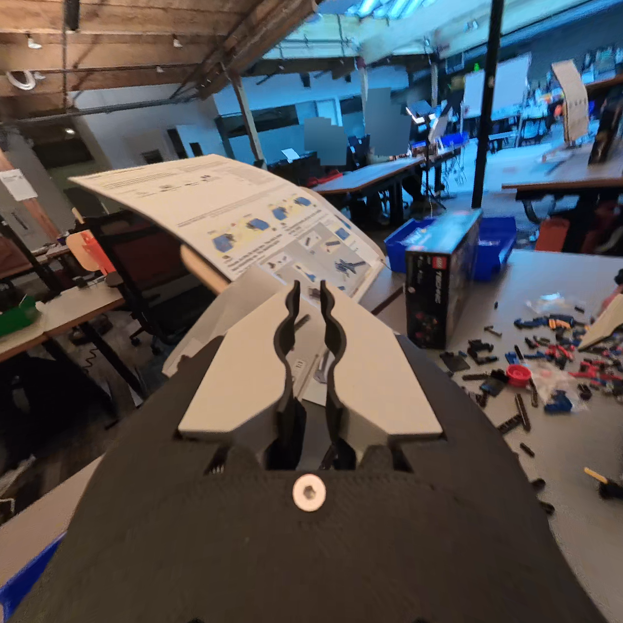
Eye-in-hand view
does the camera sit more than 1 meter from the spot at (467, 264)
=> No
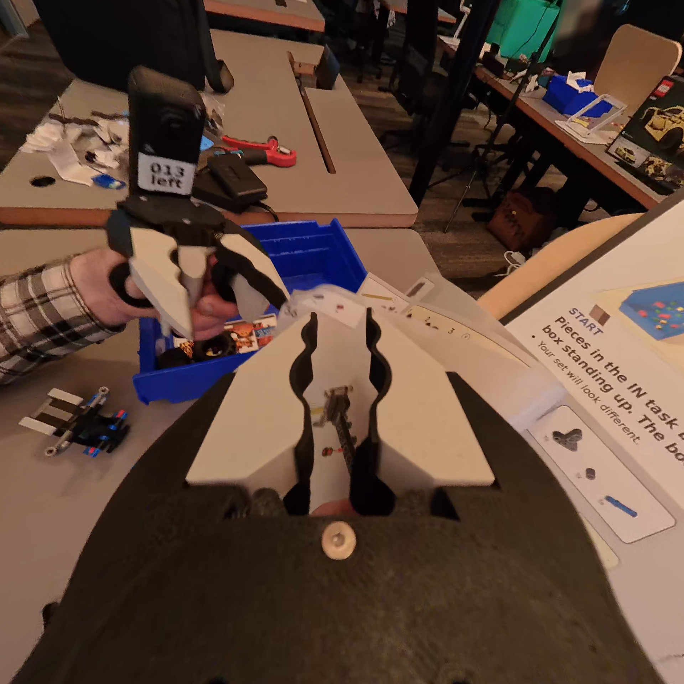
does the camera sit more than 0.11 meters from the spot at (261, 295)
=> Yes
